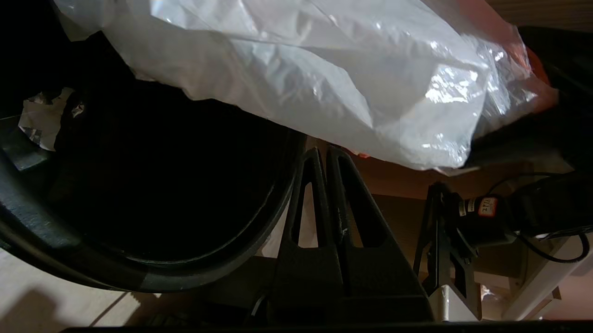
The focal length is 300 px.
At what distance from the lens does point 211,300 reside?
521 millimetres

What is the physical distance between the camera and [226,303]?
20.18 inches

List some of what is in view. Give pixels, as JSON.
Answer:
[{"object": "new bag", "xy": [324, 78]}]

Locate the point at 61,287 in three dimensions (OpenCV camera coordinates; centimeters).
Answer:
(-27.5, 13.9, 35.2)

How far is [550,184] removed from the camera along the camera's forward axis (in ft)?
1.403

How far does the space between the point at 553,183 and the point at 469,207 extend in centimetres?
11.7

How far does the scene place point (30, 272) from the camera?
32.0 centimetres

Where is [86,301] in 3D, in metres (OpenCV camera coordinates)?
(-0.267, 0.169, 0.381)

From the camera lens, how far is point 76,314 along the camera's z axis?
1.214 ft

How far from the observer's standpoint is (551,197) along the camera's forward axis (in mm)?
424

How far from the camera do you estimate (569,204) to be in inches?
16.15

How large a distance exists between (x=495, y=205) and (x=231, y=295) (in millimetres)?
462

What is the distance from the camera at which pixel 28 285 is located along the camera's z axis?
1.044 ft

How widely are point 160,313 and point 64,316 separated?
162mm
